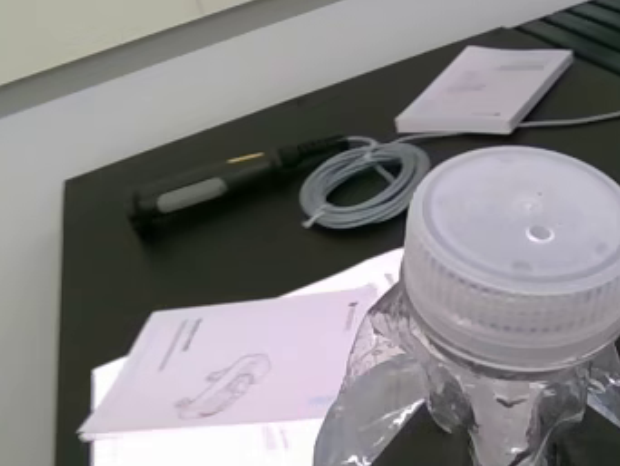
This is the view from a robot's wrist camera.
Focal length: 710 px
**Question:** How far off is the spot at pixel column 140, row 218 from whoever took this picture?
**Answer:** The spot at pixel column 140, row 218 sits about 0.809m away.

**Question:** which is deeper the spot at pixel column 437, row 144 or the spot at pixel column 309, row 405
**Answer:** My answer is the spot at pixel column 437, row 144.

**Question:** The spot at pixel column 40, row 19 and the spot at pixel column 437, row 144: distance?
**Answer:** 0.518m

**Question:** The spot at pixel column 40, row 19 and the spot at pixel column 281, row 296: which is further from the camera?
**Answer:** The farther one is the spot at pixel column 40, row 19.

**Question:** The spot at pixel column 106, row 334 and the spot at pixel column 347, row 33: which of them is farther from the lens?
**Answer:** The spot at pixel column 347, row 33 is the farther one.

